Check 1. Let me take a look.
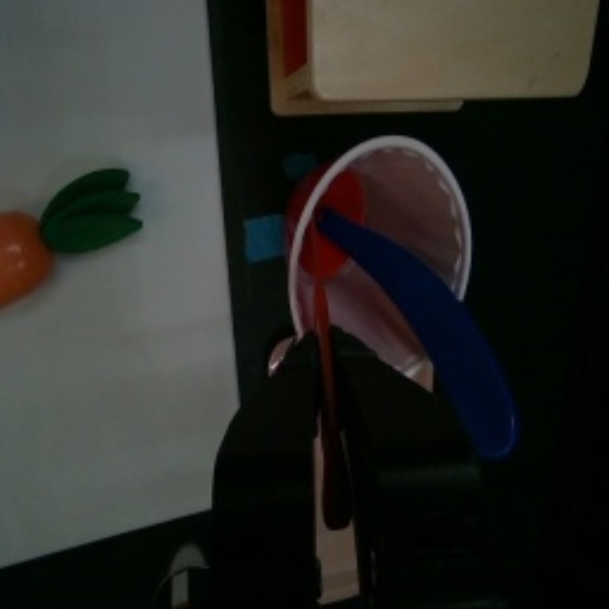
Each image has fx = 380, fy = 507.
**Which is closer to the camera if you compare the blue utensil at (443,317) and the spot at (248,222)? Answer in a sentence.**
Of the blue utensil at (443,317) and the spot at (248,222), the lower depth value goes to the blue utensil at (443,317).

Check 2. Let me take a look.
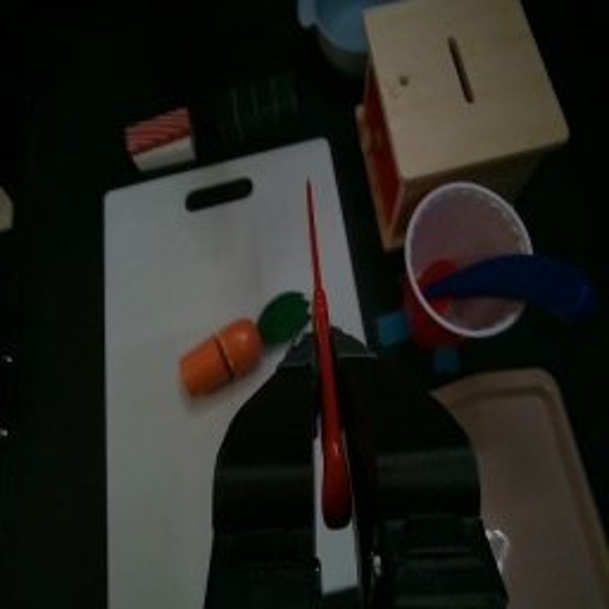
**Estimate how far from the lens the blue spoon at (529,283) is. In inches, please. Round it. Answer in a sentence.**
The distance from the camera to the blue spoon at (529,283) is 10 inches.

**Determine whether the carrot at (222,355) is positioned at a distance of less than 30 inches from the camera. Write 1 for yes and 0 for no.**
1

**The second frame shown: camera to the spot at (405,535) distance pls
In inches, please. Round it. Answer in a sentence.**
The spot at (405,535) sits 3 inches from the camera.

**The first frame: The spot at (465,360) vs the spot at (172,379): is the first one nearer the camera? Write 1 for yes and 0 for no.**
1

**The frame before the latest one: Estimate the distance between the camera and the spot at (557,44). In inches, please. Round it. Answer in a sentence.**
The spot at (557,44) appears at a camera distance of 7 inches.

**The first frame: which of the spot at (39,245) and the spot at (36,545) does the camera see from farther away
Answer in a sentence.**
Seen from the camera, of the spot at (39,245) and the spot at (36,545) the further one is the spot at (36,545).

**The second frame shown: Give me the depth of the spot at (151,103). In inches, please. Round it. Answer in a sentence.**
The distance from the camera to the spot at (151,103) is 19 inches.

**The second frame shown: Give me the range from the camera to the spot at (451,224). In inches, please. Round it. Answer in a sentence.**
The camera is separated from the spot at (451,224) by 14 inches.

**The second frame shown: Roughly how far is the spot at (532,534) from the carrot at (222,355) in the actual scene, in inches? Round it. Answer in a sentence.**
A string stretched from the spot at (532,534) to the carrot at (222,355) would measure 12 inches.

